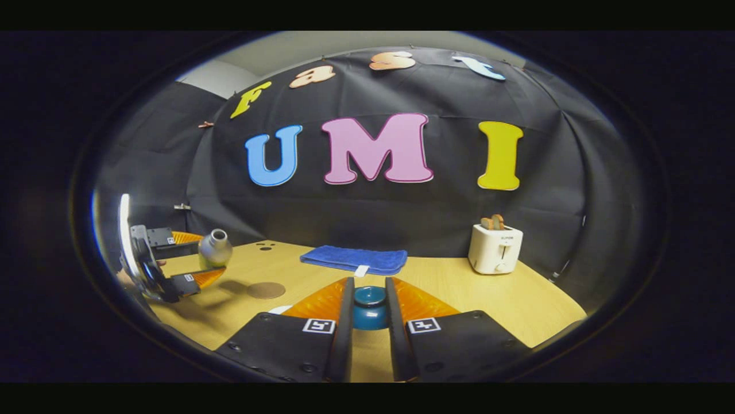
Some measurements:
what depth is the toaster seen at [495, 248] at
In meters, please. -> 0.343 m
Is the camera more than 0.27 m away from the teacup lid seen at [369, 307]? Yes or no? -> no
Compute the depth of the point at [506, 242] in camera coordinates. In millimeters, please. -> 320 mm
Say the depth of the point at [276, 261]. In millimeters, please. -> 534 mm
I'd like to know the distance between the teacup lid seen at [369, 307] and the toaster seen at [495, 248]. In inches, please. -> 15.7 in
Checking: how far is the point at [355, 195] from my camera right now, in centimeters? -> 56.9 cm
